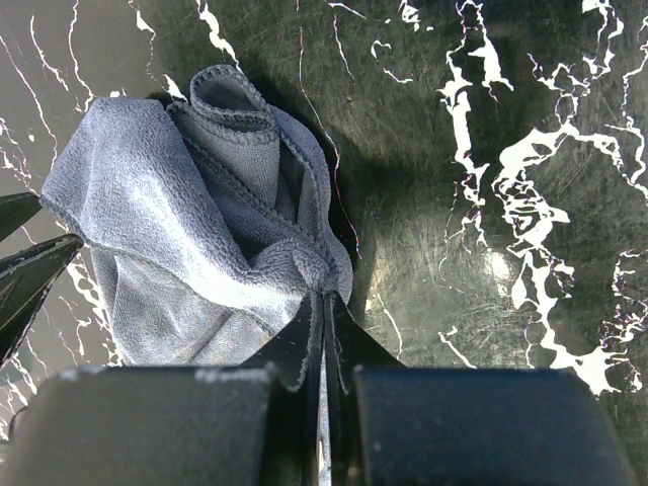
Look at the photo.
Operator: Distance from camera to the point at (313, 377): does it exceed 3.9 cm?
Robot: yes
Operator: Distance from camera to the point at (385, 138): does it exceed 40 cm?
Robot: no
Operator: Distance from camera to the point at (440, 73): does it exceed 20 cm?
Robot: no
Operator: Distance from camera to the point at (603, 265): does it exceed 30 cm?
Robot: no
Operator: Distance from camera to the point at (426, 261): does it exceed 10 cm?
Robot: yes
Operator: Distance from camera to the point at (504, 213): does it exceed 42 cm?
Robot: no
Operator: Camera-to-point at (521, 324) range?
Robot: 19.8 cm
